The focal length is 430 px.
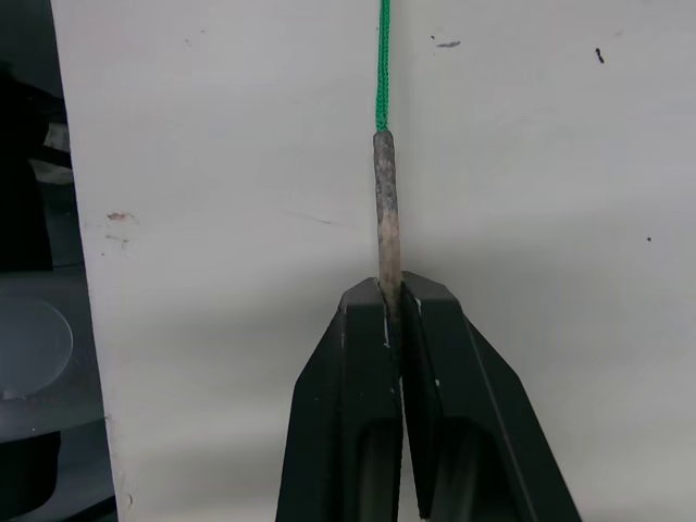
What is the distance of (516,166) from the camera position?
0.10 metres

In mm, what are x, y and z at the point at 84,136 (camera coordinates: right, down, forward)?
(-68, -31, 108)

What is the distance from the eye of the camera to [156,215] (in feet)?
0.35

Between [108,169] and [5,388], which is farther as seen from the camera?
[5,388]

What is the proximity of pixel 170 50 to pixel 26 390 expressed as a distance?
21.3cm

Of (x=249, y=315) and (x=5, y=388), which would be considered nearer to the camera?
(x=249, y=315)

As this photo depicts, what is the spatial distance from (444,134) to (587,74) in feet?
0.14

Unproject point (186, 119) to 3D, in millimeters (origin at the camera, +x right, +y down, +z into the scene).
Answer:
(-41, -35, 108)

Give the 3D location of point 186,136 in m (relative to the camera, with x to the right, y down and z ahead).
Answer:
(-0.041, -0.031, 0.107)

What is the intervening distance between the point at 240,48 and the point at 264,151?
1.13 inches

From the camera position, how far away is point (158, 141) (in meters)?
0.11

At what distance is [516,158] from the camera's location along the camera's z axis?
104 mm

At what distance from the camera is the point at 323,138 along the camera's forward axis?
10.4cm

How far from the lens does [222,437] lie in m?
0.10

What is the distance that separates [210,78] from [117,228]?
45mm

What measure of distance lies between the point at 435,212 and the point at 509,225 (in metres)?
0.02

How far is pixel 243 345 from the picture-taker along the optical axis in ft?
0.34

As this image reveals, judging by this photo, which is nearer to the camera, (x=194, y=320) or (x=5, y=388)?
(x=194, y=320)

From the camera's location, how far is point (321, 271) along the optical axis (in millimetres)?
103

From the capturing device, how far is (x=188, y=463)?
10.3 centimetres
